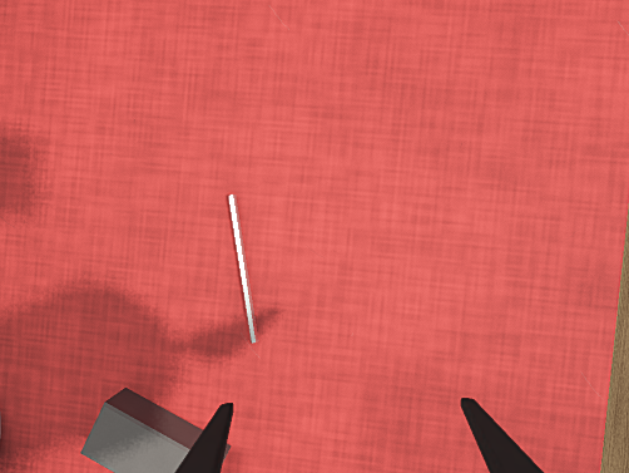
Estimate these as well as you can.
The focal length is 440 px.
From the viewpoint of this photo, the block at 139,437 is 23.3 cm away.
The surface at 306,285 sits 24.8 cm from the camera.
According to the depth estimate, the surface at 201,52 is 25.1 cm from the camera.
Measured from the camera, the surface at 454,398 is 24.1 cm away.
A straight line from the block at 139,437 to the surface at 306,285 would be 11.9 cm long.
